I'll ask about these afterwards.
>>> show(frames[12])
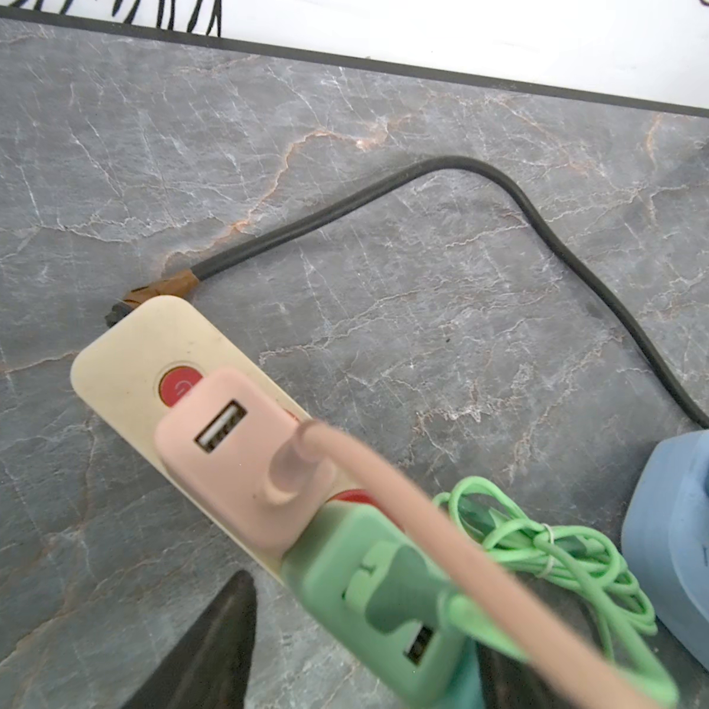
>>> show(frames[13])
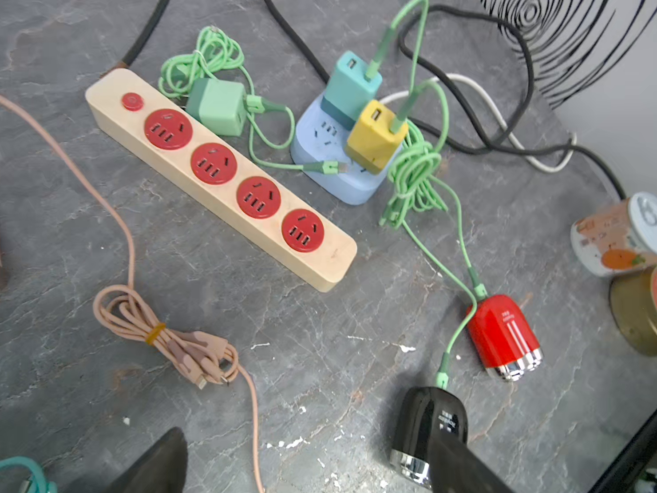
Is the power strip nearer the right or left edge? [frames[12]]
right
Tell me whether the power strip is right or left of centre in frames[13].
left
